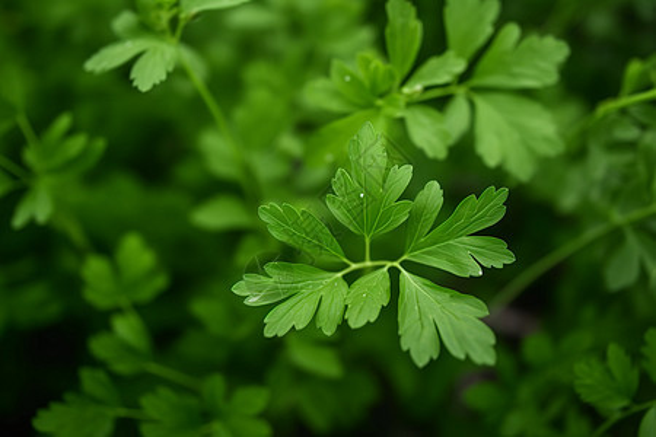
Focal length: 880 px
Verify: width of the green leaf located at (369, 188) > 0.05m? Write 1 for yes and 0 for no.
0
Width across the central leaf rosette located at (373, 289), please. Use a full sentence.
The width across the central leaf rosette located at (373, 289) works out to 0.069m.
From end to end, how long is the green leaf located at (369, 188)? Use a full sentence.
Physically, the green leaf located at (369, 188) is about 0.029m in length.
